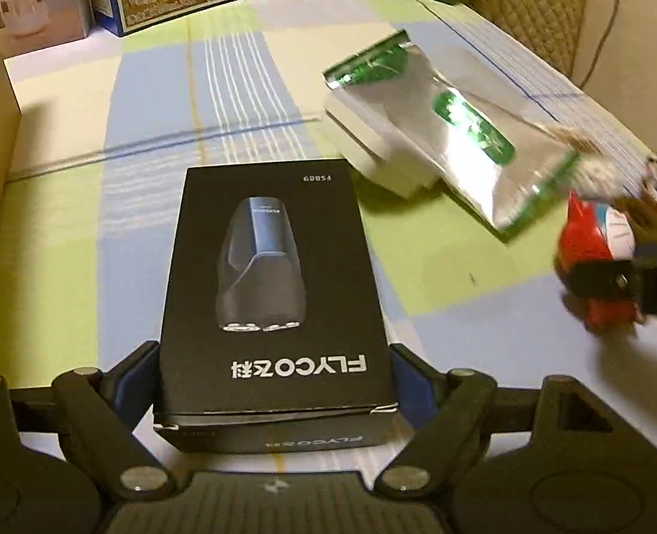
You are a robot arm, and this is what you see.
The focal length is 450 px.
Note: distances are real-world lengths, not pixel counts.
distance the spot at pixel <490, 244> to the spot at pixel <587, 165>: 11 centimetres
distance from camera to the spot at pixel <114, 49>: 38 centimetres
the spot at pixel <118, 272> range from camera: 22 centimetres
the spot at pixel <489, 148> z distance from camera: 25 centimetres
